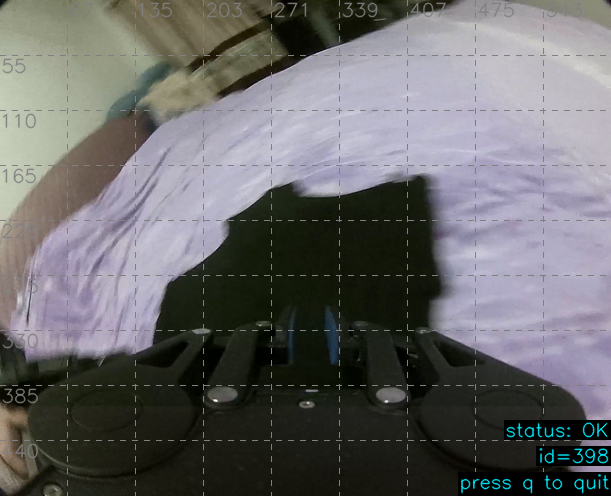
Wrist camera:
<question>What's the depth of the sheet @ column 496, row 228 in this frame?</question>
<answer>About 217 millimetres</answer>
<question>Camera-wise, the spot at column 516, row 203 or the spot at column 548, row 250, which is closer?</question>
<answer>The spot at column 548, row 250</answer>
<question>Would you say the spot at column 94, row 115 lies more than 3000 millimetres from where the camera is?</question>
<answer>No</answer>
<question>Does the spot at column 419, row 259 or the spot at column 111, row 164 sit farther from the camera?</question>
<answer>The spot at column 111, row 164</answer>
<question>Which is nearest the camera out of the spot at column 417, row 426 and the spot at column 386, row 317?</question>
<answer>The spot at column 417, row 426</answer>
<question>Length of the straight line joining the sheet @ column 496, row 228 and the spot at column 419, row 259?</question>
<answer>About 80 millimetres</answer>
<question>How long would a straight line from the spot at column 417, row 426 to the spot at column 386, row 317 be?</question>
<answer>About 184 millimetres</answer>
